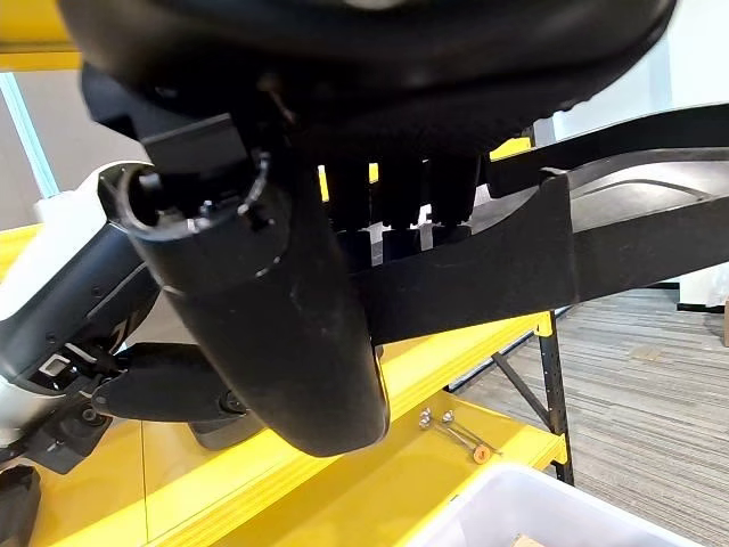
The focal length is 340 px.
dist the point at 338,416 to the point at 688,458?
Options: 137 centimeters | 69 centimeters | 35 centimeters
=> 137 centimeters
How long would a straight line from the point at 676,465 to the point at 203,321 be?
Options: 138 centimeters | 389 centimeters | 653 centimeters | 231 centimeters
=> 138 centimeters
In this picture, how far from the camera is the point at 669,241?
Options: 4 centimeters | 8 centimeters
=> 8 centimeters
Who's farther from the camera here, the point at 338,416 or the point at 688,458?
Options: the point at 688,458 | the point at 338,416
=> the point at 688,458
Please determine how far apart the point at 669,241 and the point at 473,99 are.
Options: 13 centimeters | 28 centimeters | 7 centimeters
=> 7 centimeters
